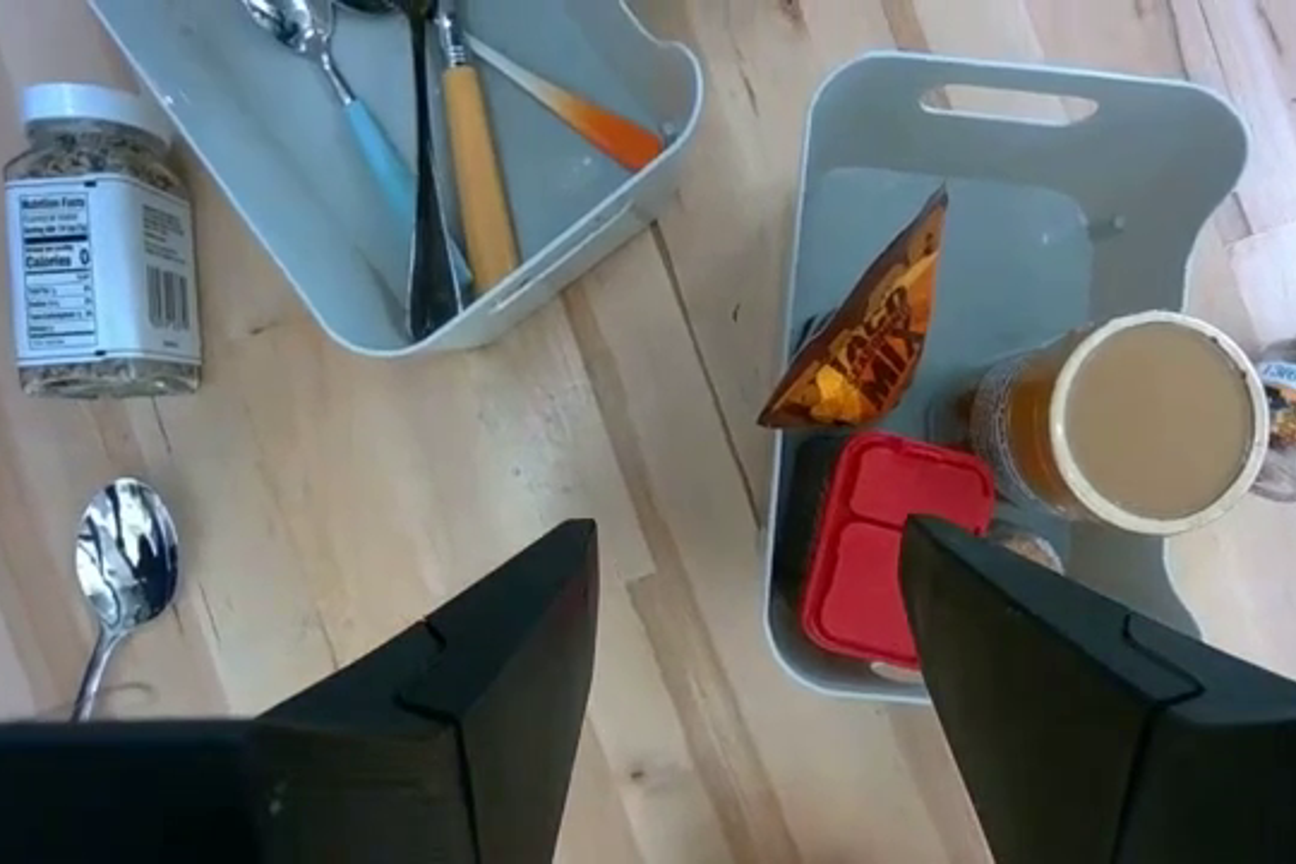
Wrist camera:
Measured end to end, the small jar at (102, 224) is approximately 4 inches.
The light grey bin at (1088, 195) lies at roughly 12 inches from the camera.
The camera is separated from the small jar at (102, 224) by 11 inches.
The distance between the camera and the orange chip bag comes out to 10 inches.
